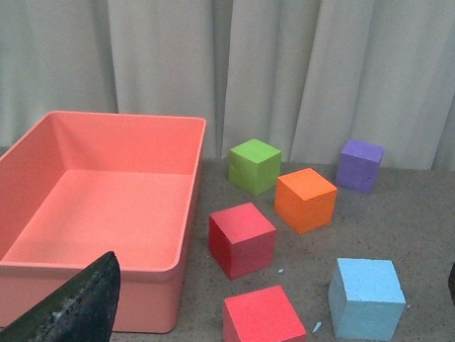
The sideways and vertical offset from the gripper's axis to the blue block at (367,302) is 11.0 centimetres to the right and 21.7 centimetres down.
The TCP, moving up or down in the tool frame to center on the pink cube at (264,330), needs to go 21.4 centimetres down.
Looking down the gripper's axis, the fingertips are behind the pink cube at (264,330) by 16.6 centimetres.
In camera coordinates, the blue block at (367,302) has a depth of 38.5 centimetres.
